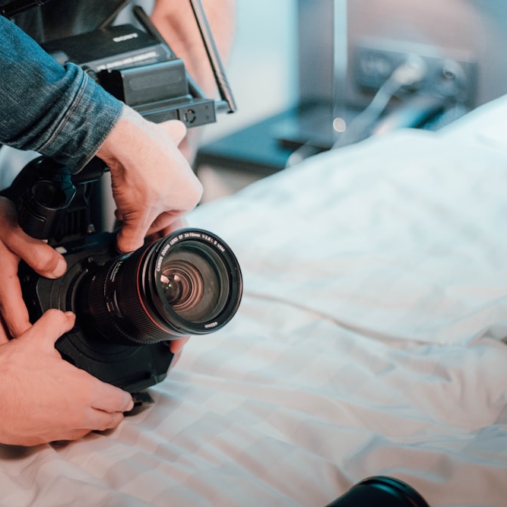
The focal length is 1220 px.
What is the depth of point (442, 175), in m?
1.42
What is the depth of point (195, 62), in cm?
135.3
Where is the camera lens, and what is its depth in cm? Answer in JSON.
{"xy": [166, 289], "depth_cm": 103.7}
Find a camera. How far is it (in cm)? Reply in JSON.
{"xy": [92, 257], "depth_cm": 106.9}
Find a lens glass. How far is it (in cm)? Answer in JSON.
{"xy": [194, 281], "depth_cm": 103.9}
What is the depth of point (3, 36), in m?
0.94
